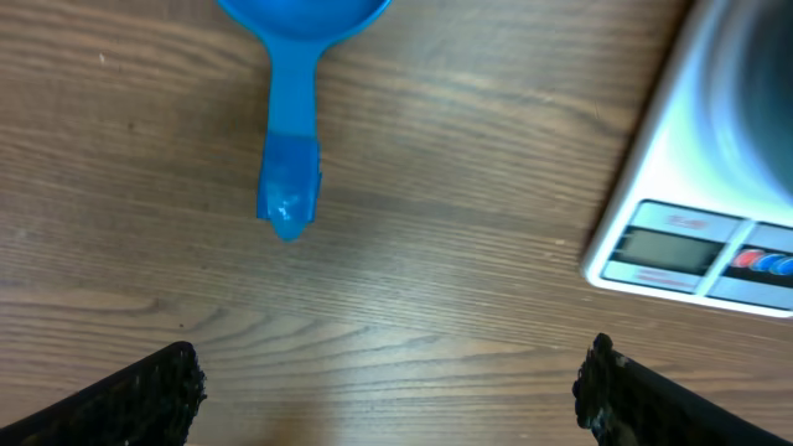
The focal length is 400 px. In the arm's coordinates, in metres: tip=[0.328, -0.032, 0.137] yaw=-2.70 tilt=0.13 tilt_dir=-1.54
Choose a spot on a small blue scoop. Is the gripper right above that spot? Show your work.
Small blue scoop: at (299, 25)
Going straight down, the gripper lands at: (383, 197)
Offset right in the picture: about -0.037 m
Offset up in the picture: about 0.086 m
Picture right, in the arm's axes = (cos(yaw), sin(yaw)) = (cos(-2.70), sin(-2.70)) = (-0.904, -0.427)
Picture up, in the arm's axes = (-sin(yaw), cos(yaw)) = (0.427, -0.904)
Move = offset right * picture right + offset up * picture up = -0.037 * (-0.904, -0.427) + 0.086 * (0.427, -0.904) = (0.070, -0.062) m
New position = tip + move = (0.328, -0.032) + (0.070, -0.062) = (0.398, -0.094) m
Length of the move = sqrt(0.070^2 + (-0.062)^2) = 0.094 m
Lined up (within 0.02 m)? 0.094 >= 0.02, so no
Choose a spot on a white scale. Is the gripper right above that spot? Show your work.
White scale: at (692, 242)
Going straight down, the gripper lands at: (383, 197)
Offset right in the picture: about 0.181 m
Offset up in the picture: about -0.022 m
Picture right, in the arm's axes = (cos(yaw), sin(yaw)) = (cos(-2.70), sin(-2.70)) = (-0.904, -0.427)
Picture up, in the arm's axes = (-sin(yaw), cos(yaw)) = (0.427, -0.904)
Move = offset right * picture right + offset up * picture up = 0.181 * (-0.904, -0.427) + (-0.022) * (0.427, -0.904) = (-0.173, -0.057) m
New position = tip + move = (0.328, -0.032) + (-0.173, -0.057) = (0.155, -0.089) m
Length of the move = sqrt((-0.173)^2 + (-0.057)^2) = 0.182 m
Lined up (within 0.02 m)? 0.182 >= 0.02, so no
